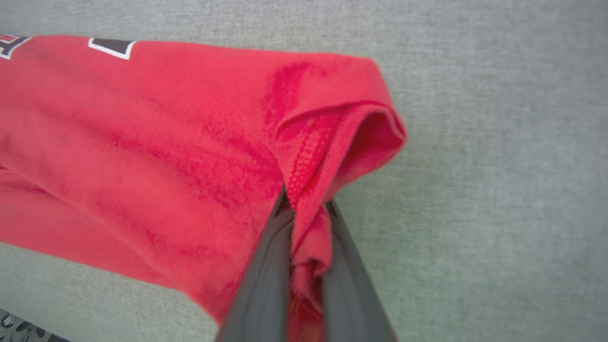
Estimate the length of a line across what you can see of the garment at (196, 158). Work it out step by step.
True size: about 13.0 cm
Edges: (186, 294), (206, 45)
Size in the image = sqrt((206 - 186)^2 + (294 - 45)^2) = 250 px
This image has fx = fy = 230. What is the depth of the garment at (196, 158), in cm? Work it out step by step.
Distance from the camera = focal length * true size / size in the image = 230 * 13.0 / 250 = 12.0 cm
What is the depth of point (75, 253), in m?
0.140
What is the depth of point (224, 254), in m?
0.117
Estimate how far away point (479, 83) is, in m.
0.101
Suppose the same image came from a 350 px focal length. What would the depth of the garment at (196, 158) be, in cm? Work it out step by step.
Distance from the camera = focal length * true size / size in the image = 350 * 13.0 / 250 = 18.2 cm
